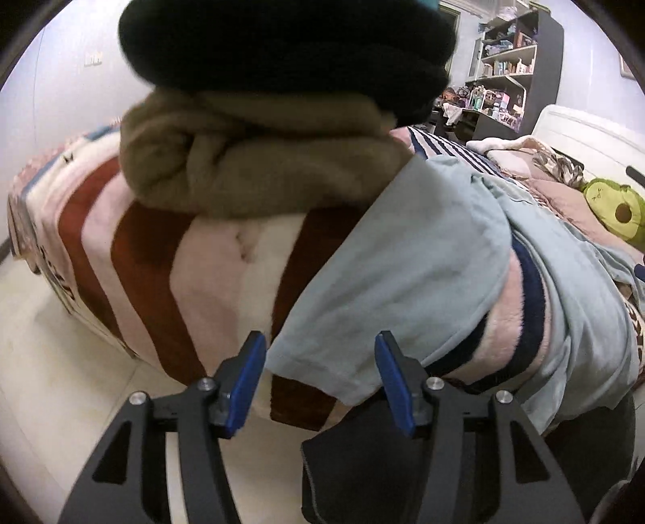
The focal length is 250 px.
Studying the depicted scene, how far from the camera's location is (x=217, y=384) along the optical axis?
75 mm

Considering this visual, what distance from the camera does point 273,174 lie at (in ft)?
0.47

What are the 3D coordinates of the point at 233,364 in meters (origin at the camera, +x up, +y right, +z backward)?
(-0.037, -0.035, -0.089)

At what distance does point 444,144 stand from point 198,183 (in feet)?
3.48

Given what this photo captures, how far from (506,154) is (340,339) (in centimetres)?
125.2

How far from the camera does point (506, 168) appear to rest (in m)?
0.74

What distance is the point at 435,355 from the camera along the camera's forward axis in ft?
0.42

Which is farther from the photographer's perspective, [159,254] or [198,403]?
[159,254]

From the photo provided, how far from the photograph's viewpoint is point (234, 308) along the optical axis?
0.477ft

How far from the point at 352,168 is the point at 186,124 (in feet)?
0.38

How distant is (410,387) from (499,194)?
1.084ft

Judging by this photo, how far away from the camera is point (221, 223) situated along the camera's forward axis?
0.496 ft

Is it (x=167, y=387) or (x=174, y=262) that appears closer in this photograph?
(x=174, y=262)

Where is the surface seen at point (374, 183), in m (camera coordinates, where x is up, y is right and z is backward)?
(0.059, 0.035, -0.155)

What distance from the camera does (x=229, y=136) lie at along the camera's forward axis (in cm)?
13.7

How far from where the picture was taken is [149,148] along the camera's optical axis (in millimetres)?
121

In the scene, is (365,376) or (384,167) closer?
(365,376)
